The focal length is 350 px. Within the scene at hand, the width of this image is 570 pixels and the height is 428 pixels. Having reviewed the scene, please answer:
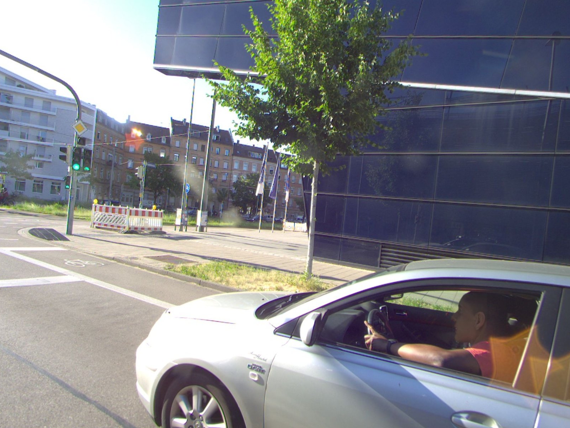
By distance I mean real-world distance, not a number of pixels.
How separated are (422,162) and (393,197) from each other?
1.30m

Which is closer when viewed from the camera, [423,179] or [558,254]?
[558,254]

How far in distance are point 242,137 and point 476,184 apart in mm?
6938

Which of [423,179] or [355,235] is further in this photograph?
[355,235]

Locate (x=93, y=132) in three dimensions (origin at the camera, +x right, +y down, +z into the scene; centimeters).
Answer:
(-3813, -1555, 6901)

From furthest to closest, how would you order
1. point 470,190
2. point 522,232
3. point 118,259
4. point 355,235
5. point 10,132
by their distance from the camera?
point 10,132, point 355,235, point 470,190, point 522,232, point 118,259

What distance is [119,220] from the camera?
55.2 ft

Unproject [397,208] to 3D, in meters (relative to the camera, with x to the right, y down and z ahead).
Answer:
(3.46, -0.15, 11.06)

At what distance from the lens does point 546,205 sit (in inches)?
364

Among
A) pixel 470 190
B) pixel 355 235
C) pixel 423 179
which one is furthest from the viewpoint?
pixel 355 235

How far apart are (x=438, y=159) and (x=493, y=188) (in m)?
1.65

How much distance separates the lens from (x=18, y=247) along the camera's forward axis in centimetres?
901

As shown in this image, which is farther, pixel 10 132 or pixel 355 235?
pixel 10 132

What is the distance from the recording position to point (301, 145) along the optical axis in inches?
269

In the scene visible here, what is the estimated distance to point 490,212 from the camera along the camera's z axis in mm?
9850

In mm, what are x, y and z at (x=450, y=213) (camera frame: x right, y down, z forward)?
(4756, -23, 10303)

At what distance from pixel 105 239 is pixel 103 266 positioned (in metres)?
5.04

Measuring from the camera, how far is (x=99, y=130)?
7146 centimetres

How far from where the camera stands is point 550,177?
9.30 meters

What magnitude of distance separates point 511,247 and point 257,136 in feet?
24.2

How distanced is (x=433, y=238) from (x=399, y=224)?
40.7 inches

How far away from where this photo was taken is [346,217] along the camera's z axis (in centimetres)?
1189

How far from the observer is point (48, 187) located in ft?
210
